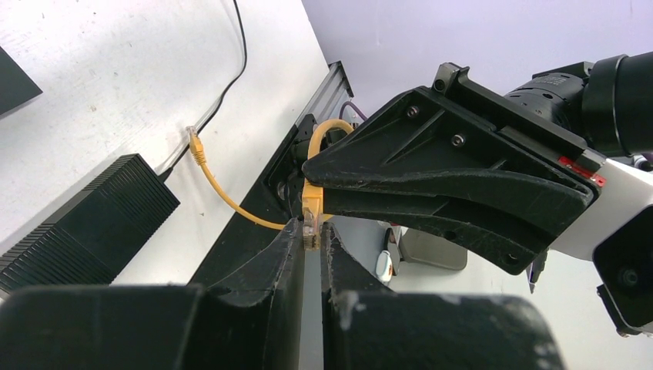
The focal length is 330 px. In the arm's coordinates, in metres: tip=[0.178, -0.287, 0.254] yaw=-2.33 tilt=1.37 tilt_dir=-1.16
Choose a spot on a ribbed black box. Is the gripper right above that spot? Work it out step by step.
Ribbed black box: at (78, 250)
Spot straight below the gripper: (65, 241)
Gap right in the picture ≈ 0.010 m
Gap up in the picture ≈ -0.006 m
Picture right, in the arm's axes = (cos(yaw), sin(yaw)) = (cos(-2.33), sin(-2.33)) = (-0.688, -0.725)
Picture up, in the arm's axes = (-sin(yaw), cos(yaw)) = (0.725, -0.688)
Move = gap right × picture right + gap up × picture up = 0.010 × (-0.688, -0.725) + (-0.006) × (0.725, -0.688) = (-0.011, -0.003) m
New position = tip + move = (0.178, -0.287) + (-0.011, -0.003) = (0.167, -0.290) m
Distance to move = √((-0.011)² + (-0.003)²) = 0.011 m
Lined up (within 0.02 m)? 0.011 < 0.02, so yes
